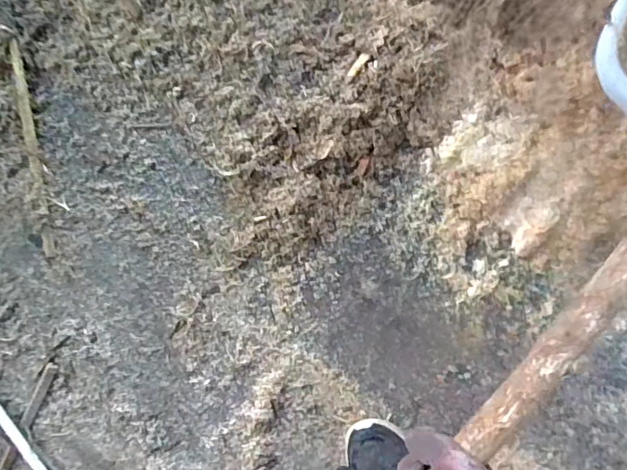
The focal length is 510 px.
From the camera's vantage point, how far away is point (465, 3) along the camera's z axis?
2.107 feet

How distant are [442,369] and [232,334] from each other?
0.309 metres

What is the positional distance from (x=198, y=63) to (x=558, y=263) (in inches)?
22.68

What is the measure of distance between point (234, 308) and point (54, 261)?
0.270 m

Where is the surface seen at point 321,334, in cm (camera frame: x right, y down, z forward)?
(1.2, 14.4, 73.7)

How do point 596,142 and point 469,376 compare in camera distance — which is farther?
point 469,376

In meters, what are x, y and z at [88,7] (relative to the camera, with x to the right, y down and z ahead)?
(-0.303, -0.306, 0.682)

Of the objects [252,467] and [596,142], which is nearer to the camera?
[596,142]

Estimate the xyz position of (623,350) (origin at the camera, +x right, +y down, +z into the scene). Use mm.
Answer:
(448, 166, 732)

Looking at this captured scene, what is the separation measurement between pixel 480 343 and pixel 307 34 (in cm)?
49.7

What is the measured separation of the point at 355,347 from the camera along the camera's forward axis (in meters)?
0.742

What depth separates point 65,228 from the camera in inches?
28.54

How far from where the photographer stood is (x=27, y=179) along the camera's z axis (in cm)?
71.4

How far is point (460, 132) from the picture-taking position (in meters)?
0.688

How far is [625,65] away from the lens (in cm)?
45.5

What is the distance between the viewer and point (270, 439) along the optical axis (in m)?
0.740

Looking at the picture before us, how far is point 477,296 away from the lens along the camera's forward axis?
2.379 feet

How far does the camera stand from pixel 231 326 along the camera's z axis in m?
0.733

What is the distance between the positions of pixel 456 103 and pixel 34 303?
2.163 feet

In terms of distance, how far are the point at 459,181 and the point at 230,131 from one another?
326mm
